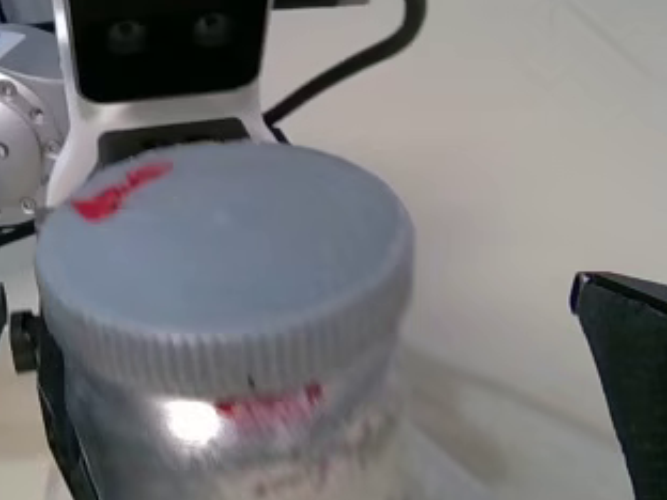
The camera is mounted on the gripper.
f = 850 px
When the spot at pixel (569, 71) and the spot at pixel (424, 355) are compared by distance to the camera, the closer is the spot at pixel (424, 355).
Out of the spot at pixel (636, 479) and the spot at pixel (505, 430), the one further from the camera is the spot at pixel (505, 430).
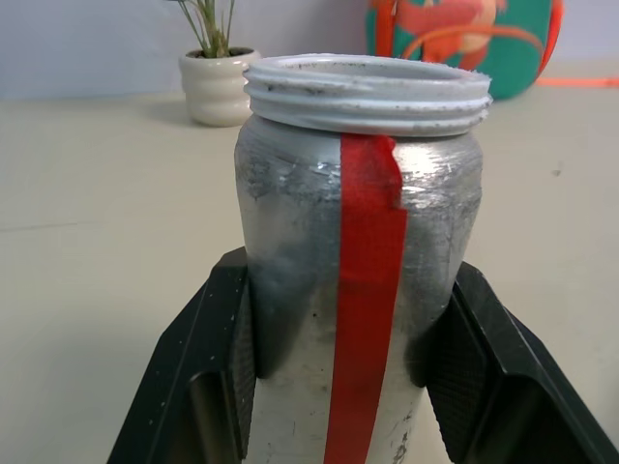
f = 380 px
When the spot at pixel (309, 450) and the spot at pixel (335, 269) are compared by distance to the camera, the closer is the spot at pixel (335, 269).
Out of the spot at pixel (526, 51) and the spot at pixel (318, 441), the one further from the camera is the spot at pixel (526, 51).
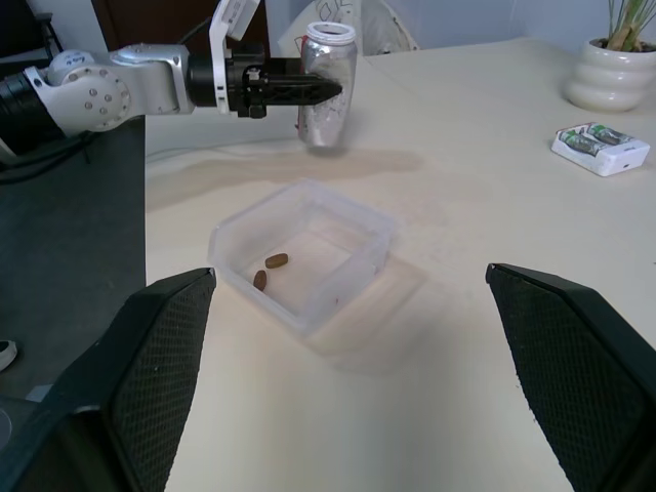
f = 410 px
When the spot at pixel (194, 329) and the spot at pixel (315, 188) are compared by distance to the camera, the closer is the spot at pixel (194, 329).
Out of the spot at pixel (265, 82) and the spot at pixel (410, 448), the one further from the camera is the spot at pixel (265, 82).
